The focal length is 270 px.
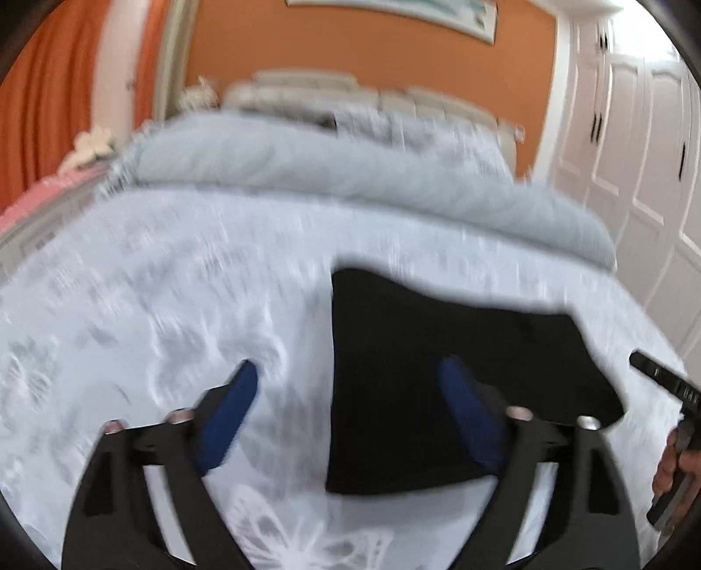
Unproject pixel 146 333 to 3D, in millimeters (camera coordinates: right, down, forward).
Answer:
(-211, 51, 221)

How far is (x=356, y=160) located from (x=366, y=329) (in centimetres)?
52.8

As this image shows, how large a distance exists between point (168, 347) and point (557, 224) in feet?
2.932

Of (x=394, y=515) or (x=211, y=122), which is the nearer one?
(x=394, y=515)

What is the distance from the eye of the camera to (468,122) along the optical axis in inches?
50.88

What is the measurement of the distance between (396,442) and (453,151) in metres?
1.065

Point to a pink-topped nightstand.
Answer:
(44,193)

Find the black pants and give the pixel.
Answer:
[438, 373]

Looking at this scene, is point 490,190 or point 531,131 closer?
point 490,190

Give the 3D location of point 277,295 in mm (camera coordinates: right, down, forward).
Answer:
(-84, 13, 311)

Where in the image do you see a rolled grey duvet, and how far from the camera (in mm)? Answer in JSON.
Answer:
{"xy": [350, 175], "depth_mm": 607}

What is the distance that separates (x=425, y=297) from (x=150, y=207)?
62.0 centimetres

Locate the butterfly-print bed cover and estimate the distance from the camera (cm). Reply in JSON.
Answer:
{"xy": [153, 307], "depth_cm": 25.4}

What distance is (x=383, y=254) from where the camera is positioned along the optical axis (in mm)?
438

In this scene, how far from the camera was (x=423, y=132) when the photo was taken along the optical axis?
0.934 meters

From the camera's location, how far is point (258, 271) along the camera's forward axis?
34.7 cm

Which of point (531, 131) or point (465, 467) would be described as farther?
point (531, 131)

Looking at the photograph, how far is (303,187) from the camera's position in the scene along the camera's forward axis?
613 millimetres

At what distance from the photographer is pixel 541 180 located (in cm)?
167.0

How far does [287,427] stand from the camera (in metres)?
0.182

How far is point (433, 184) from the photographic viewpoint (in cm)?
60.7
